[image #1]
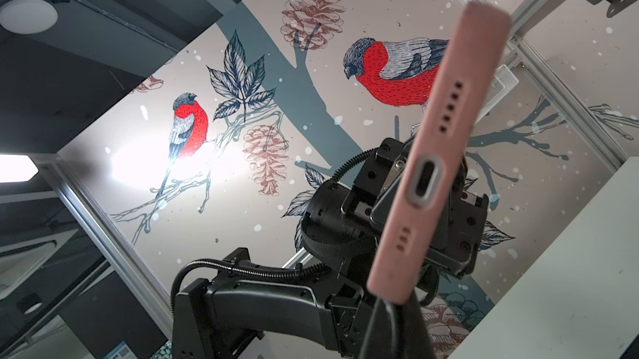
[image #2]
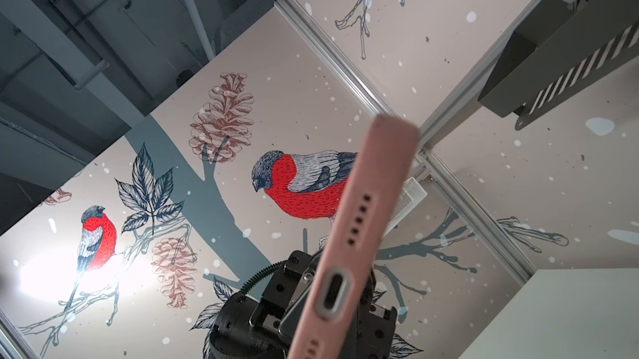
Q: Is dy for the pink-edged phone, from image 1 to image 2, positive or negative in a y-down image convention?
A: positive
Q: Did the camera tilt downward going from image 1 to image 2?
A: no
